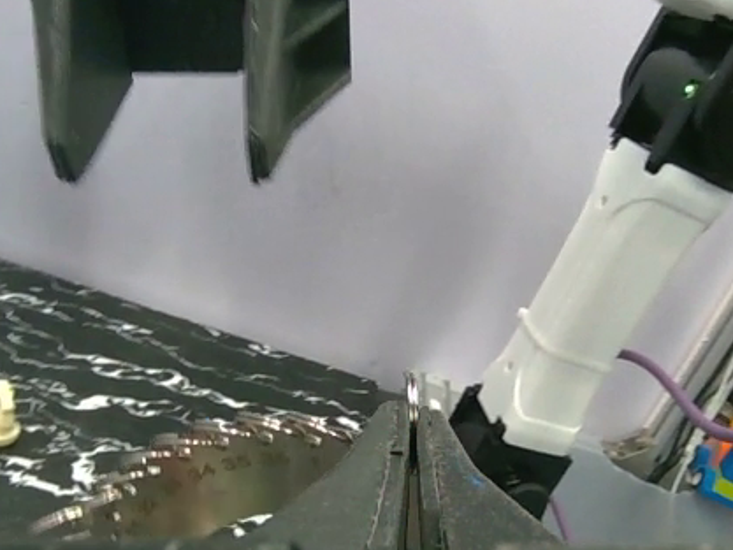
- pixel (333, 253)-pixel (628, 294) closer to camera: pixel (628, 294)
- pixel (134, 32) camera depth: 9.3 in
- pixel (420, 99) observed depth: 25.9 in
- distance camera to pixel (375, 4): 24.9 in
- lens-to-pixel (141, 382) distance: 23.8 in
- pixel (398, 2) camera depth: 24.8 in
